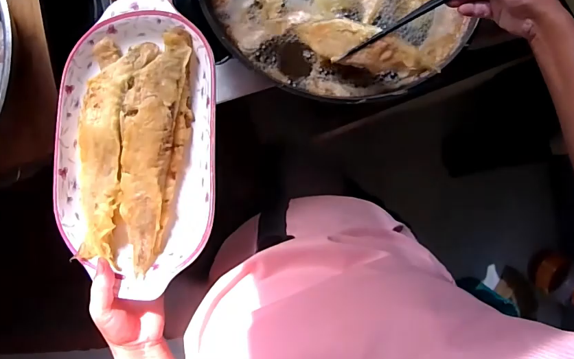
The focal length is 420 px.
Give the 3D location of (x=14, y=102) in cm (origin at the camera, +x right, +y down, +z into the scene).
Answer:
(-48.7, -12.6, 63.2)

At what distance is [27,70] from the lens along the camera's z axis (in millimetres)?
625

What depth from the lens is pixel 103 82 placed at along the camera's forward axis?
15.75 inches

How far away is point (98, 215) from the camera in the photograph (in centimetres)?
39.4

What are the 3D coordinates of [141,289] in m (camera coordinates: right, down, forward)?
(-0.141, 0.110, 0.387)

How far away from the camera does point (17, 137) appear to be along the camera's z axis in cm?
64.8

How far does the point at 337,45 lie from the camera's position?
46.8 centimetres

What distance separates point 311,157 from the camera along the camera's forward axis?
1.145 meters

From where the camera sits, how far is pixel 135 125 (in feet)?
1.267

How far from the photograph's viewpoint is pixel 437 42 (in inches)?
20.01

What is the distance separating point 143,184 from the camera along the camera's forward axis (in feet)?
1.299

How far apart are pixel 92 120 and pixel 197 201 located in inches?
5.40

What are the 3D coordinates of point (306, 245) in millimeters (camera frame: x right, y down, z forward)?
(18, 60, 378)
